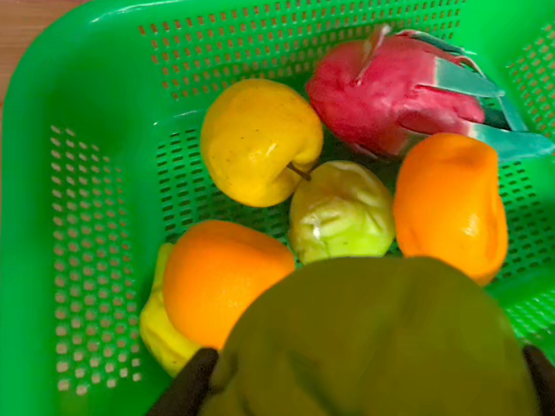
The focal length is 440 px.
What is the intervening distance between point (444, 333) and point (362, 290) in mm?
17

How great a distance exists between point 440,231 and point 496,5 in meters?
0.214

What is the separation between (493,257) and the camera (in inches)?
8.64

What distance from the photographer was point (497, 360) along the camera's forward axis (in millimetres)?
79

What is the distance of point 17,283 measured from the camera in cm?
23.4

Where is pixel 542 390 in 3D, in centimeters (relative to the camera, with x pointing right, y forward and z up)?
(5.4, 8.8, -3.5)

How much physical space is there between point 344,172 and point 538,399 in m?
0.202

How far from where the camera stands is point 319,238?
24.2 centimetres

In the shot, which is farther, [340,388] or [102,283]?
[102,283]

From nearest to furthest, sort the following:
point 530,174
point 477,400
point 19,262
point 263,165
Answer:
1. point 477,400
2. point 19,262
3. point 263,165
4. point 530,174

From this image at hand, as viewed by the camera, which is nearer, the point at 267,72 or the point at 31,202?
the point at 31,202

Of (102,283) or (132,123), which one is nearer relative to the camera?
(102,283)

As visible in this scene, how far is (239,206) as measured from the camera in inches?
13.18

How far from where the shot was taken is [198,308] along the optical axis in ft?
0.831

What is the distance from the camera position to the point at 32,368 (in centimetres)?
22.8

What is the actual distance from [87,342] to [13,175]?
8.6 cm

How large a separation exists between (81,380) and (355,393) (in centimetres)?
20.5

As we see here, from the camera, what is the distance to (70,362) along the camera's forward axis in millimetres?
245

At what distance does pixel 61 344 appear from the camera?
0.243 metres

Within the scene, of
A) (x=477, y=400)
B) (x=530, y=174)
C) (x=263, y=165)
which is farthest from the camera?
(x=530, y=174)

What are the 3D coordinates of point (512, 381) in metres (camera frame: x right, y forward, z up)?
(0.042, 0.078, -0.029)

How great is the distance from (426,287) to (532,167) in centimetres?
30.2

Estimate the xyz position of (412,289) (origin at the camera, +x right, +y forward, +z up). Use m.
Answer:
(0.027, 0.086, -0.015)
